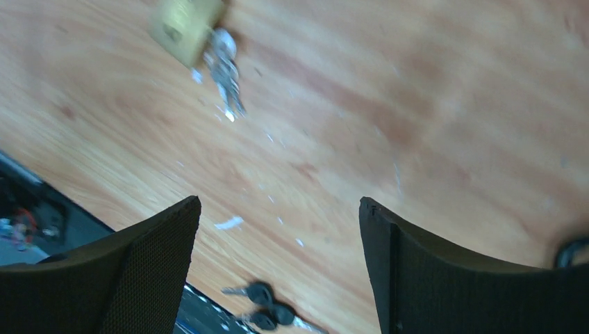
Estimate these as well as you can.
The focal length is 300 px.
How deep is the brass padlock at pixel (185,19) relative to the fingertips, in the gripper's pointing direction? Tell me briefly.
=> The approach-axis offset between the TCP and the brass padlock at pixel (185,19) is 137 mm.
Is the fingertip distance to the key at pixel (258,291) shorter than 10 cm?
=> No.
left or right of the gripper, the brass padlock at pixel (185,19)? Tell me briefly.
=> The brass padlock at pixel (185,19) is positioned to the gripper's left.
